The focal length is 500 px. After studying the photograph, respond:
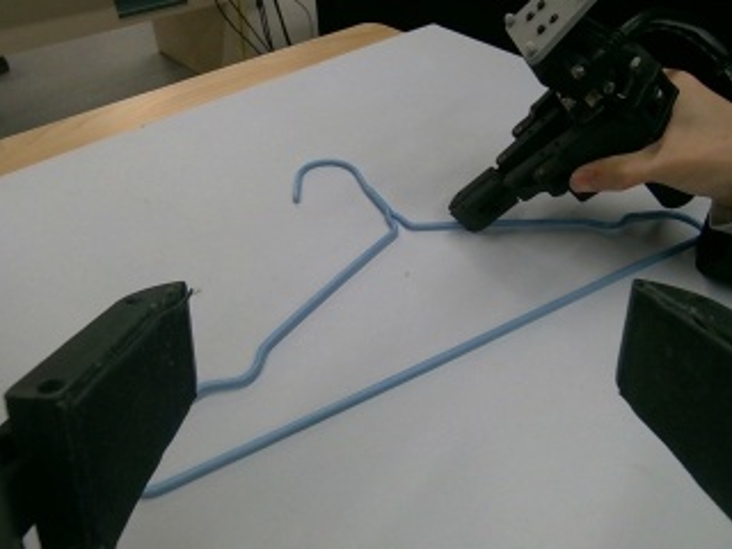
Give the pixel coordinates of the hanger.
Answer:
(328,287)

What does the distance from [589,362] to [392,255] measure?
0.430ft

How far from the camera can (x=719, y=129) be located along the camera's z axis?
11.04 inches

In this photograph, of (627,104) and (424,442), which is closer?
(424,442)

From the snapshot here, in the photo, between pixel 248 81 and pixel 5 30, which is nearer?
pixel 248 81

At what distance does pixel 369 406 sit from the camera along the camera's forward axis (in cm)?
24.5

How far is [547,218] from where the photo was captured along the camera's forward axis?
36.0cm

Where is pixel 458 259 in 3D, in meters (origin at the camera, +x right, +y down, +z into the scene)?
(0.060, -0.010, 0.324)

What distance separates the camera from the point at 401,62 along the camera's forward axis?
539mm

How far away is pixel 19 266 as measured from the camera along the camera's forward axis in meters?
0.296

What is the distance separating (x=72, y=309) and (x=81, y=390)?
0.820 ft

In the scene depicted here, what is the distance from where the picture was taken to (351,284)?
0.303m

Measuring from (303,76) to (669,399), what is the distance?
485mm

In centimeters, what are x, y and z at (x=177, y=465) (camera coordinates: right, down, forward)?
(-8.4, 8.5, 21.8)

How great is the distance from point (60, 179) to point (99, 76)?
5.552 ft

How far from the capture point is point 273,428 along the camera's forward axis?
233 mm

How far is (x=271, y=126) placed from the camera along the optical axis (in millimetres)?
428

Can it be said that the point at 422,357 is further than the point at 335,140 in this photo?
No
